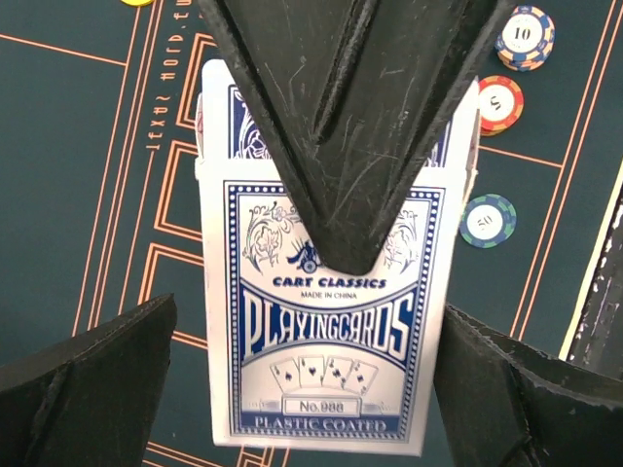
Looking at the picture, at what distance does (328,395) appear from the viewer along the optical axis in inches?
4.62

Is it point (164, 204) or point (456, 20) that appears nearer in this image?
point (456, 20)

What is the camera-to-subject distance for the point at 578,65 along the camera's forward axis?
0.311 metres

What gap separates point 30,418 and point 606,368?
38.3 cm

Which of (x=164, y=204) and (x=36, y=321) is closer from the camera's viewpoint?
(x=164, y=204)

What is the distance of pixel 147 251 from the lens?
37.2cm

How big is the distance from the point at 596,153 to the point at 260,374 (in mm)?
321

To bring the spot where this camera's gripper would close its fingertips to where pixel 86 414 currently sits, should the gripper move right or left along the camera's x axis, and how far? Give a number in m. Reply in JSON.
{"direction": "left", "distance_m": 0.044}

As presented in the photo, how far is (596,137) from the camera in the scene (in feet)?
1.026

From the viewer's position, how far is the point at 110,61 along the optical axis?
366 millimetres

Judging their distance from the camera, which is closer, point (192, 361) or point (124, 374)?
point (124, 374)

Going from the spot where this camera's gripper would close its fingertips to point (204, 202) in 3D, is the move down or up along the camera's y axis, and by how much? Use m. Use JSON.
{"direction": "up", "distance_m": 0.033}

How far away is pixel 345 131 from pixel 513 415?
0.217ft

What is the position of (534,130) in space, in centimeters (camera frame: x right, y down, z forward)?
(17.3, -8.0, 31.9)

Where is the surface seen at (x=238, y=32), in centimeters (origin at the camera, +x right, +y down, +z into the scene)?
(-1.4, -3.9, 8.0)

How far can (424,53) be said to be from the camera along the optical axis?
8.3 cm

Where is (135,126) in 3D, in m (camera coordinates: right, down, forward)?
(-0.153, -0.093, 0.366)

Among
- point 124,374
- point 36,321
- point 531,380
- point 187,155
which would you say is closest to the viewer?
point 531,380

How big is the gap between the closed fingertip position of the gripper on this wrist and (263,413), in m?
0.040

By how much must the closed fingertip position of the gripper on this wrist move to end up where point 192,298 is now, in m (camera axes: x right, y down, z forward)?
(-0.100, 0.031, 0.220)

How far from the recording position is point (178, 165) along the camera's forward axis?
0.363 m

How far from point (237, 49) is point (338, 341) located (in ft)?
0.247

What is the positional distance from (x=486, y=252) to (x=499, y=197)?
44mm

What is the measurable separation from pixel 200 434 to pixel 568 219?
361 mm

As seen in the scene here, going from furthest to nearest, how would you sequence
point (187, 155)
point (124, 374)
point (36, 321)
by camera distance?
point (36, 321), point (187, 155), point (124, 374)

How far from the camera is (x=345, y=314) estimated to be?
0.362ft

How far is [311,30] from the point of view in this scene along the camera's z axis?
81 millimetres
